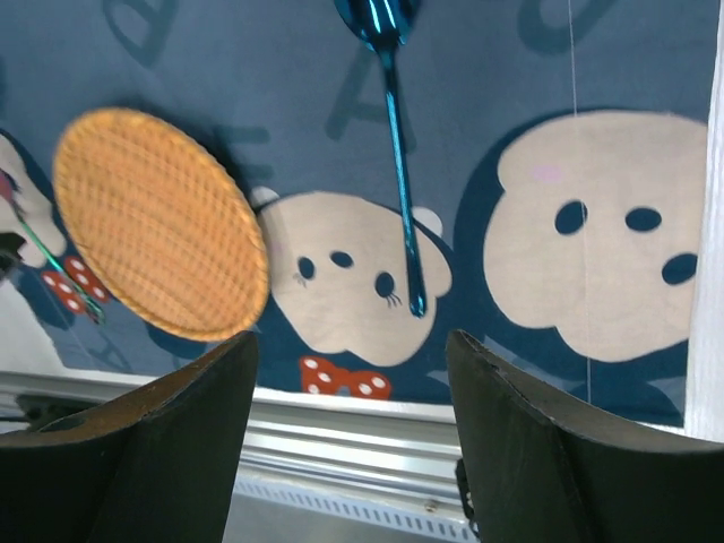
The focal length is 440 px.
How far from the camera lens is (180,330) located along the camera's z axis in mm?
358

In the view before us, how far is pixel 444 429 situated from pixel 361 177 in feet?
0.671

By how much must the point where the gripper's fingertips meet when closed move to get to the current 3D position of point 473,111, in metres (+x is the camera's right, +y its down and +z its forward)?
(0.058, -0.100, 0.065)

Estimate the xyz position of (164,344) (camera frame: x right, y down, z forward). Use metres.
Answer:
(-0.185, 0.065, 0.413)

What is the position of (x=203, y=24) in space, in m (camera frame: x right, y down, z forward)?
(-0.087, -0.137, 0.239)

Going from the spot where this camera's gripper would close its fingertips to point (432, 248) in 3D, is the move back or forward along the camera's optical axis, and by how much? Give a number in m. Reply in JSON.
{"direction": "forward", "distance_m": 0.111}

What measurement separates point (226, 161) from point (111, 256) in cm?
14.8

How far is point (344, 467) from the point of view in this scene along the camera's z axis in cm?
41.4

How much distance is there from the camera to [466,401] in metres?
0.122

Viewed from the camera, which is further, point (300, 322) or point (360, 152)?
point (300, 322)

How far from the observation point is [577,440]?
62mm

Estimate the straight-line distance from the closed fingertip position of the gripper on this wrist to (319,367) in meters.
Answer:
0.209

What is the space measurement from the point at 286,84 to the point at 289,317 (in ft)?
0.539

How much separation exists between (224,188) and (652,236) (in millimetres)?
234

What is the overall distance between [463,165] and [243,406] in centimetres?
16.3

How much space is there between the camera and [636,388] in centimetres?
25.9

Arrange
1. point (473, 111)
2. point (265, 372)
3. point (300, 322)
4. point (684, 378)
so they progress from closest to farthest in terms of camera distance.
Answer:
point (473, 111) → point (684, 378) → point (300, 322) → point (265, 372)

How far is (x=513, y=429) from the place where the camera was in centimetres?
8.7

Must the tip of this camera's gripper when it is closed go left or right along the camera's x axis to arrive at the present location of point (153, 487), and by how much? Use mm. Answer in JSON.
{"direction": "left", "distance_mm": 31}

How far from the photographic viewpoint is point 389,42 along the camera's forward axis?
0.207 m

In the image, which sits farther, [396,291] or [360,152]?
[396,291]

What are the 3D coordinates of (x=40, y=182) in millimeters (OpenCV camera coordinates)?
(-263, -76, 358)

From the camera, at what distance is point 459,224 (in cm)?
24.6

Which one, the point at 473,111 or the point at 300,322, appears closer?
the point at 473,111

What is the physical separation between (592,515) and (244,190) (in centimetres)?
26.5

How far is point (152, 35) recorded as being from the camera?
0.833ft

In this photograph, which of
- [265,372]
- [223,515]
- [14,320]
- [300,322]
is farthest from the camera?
[14,320]
